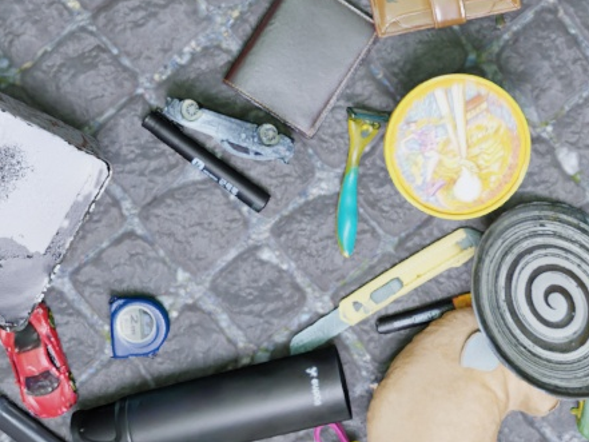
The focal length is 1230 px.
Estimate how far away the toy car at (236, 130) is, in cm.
107.1
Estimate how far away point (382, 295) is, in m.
1.10
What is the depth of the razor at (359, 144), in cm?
108.9
